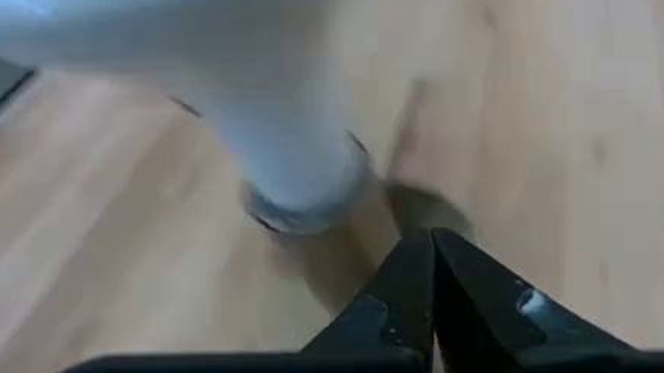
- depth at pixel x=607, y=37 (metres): 0.26
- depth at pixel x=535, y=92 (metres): 0.25
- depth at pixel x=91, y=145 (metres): 0.35
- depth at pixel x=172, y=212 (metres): 0.28
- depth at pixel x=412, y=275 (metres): 0.08
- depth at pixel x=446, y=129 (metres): 0.25
